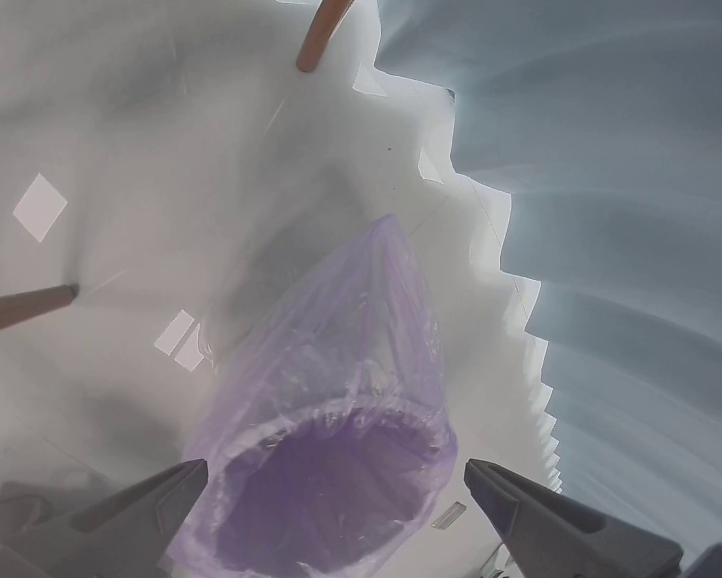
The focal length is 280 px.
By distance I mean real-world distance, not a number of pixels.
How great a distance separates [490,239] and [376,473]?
1.531 feet

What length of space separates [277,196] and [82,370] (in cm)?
34.9

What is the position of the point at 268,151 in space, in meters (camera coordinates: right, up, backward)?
(-0.113, 0.178, -0.328)

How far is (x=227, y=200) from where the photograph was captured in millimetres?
317

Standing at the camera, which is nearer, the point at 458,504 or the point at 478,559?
the point at 458,504

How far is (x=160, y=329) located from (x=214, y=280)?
0.096 m

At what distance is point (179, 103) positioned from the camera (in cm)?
26.7

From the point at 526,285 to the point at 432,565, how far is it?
3.755 feet

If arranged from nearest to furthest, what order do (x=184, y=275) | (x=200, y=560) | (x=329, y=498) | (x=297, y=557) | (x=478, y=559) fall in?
(x=200, y=560), (x=297, y=557), (x=329, y=498), (x=184, y=275), (x=478, y=559)

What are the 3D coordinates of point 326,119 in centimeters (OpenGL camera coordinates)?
(-4.2, 23.4, -35.3)

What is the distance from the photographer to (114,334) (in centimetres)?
26.3

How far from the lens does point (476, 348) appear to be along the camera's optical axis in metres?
0.571

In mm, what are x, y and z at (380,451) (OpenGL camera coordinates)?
(25, -172, -265)

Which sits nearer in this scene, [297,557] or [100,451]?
[297,557]

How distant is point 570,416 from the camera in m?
0.667

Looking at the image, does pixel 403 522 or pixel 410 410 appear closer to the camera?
pixel 410 410

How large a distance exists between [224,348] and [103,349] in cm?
16.5

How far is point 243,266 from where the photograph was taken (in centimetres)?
33.9

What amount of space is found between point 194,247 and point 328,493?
13.11 inches

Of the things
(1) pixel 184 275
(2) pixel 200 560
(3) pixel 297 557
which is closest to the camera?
(2) pixel 200 560

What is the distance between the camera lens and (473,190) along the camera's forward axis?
48.7 centimetres

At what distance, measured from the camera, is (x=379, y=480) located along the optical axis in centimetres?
25.2

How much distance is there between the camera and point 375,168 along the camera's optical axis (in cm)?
39.7
